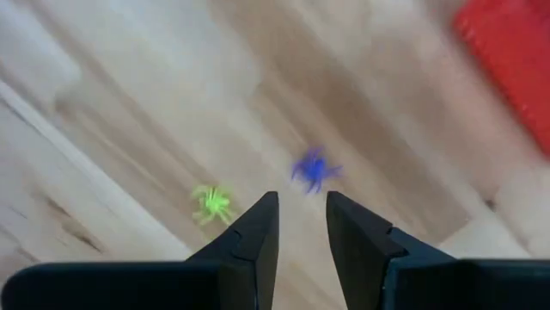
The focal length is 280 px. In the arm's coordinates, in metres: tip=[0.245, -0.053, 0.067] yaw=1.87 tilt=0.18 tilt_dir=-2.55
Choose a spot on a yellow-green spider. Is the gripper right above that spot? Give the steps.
Yellow-green spider: pixel (210, 204)
Going straight down, the gripper lands at: (302, 160)
Error right in the image ≈ -0.064 m
Error up in the image ≈ -0.032 m
Image right, in the arm's axes = (cos(yaw), sin(yaw)) = (cos(1.87), sin(1.87)) = (-0.295, 0.956)
Image up, in the arm's axes = (-sin(yaw), cos(yaw)) = (-0.956, -0.295)
Move = error right × image right + error up × image up = -0.064 × (-0.295, 0.956) + (-0.032) × (-0.956, -0.295) = (0.049, -0.052) m
Target = tip + move = (0.245, -0.053) + (0.049, -0.052) = (0.294, -0.105) m
Length of the move = √(0.049² + (-0.052)²) = 0.071 m
Lined up (within 0.02 m)? 0.071 ≥ 0.02, so no
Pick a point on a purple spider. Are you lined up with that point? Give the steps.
Purple spider: pixel (314, 169)
Going straight down, the gripper lands at: (302, 160)
Error right in the image ≈ 0.009 m
Error up in the image ≈ -0.006 m
Image right, in the arm's axes = (cos(yaw), sin(yaw)) = (cos(1.87), sin(1.87)) = (-0.295, 0.956)
Image up, in the arm's axes = (-sin(yaw), cos(yaw)) = (-0.956, -0.295)
Move = error right × image right + error up × image up = 0.009 × (-0.295, 0.956) + (-0.006) × (-0.956, -0.295) = (0.003, 0.010) m
Target = tip + move = (0.245, -0.053) + (0.003, 0.010) = (0.248, -0.043) m
Length of the move = √(0.003² + 0.010²) = 0.010 m
Lined up (within 0.02 m)? 0.010 < 0.02, so yes
